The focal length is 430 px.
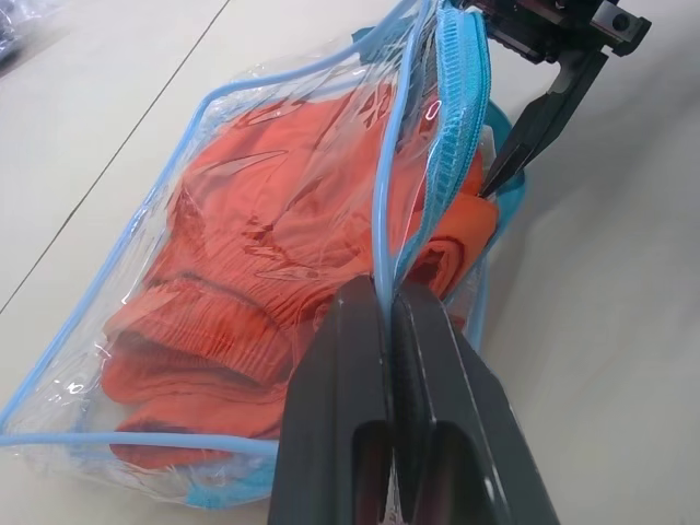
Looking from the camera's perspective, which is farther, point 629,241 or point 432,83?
point 629,241

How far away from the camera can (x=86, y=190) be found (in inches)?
12.79

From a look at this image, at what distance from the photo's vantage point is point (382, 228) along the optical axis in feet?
0.317

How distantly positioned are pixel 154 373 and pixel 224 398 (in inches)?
1.39

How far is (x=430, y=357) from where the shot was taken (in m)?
0.067

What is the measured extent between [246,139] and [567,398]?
0.180 meters

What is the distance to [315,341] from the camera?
2.76 inches

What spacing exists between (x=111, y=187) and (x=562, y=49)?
30.3 centimetres

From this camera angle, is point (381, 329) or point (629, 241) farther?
point (629, 241)

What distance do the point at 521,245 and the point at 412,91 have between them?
114mm

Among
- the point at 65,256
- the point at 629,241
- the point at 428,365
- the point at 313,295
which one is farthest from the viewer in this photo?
the point at 65,256

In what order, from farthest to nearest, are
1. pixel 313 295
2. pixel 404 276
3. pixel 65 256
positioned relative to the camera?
1. pixel 65 256
2. pixel 313 295
3. pixel 404 276

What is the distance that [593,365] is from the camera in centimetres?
16.5

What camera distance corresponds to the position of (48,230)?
1.018ft

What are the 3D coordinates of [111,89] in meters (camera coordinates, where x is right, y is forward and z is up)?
(-0.223, 0.403, 0.165)

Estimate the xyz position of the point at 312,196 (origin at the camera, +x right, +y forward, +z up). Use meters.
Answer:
(-0.014, 0.162, 0.025)

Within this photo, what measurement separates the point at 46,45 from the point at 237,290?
0.526 meters

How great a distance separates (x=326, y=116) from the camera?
0.188 metres

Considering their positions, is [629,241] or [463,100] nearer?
[463,100]

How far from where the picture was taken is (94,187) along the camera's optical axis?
0.326 metres

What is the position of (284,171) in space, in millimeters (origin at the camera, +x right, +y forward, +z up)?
(-27, 183, 40)

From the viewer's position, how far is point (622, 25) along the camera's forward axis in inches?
6.68

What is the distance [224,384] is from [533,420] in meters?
0.112
